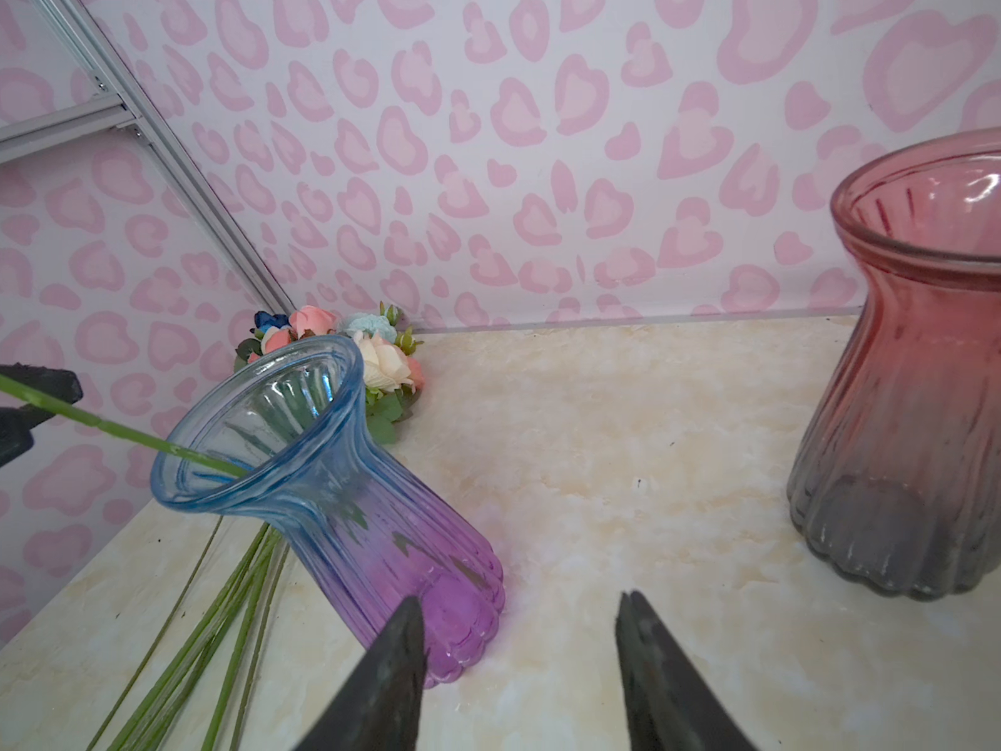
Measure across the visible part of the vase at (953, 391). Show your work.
Physical size ≈ 22.0 cm
Opposite edges: (922, 598), (994, 129)
Size in pixels = sqrt((994 - 922)^2 + (598 - 129)^2) = 474 px
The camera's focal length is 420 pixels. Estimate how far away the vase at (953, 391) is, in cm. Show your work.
Distance = focal length * physical size / size in pixels = 420 * 22.0 / 474 = 19.5 cm
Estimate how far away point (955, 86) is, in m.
0.322
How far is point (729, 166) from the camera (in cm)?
40.9
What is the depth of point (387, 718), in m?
0.069
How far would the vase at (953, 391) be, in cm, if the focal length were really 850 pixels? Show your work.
Distance = focal length * physical size / size in pixels = 850 * 22.0 / 474 = 39.5 cm
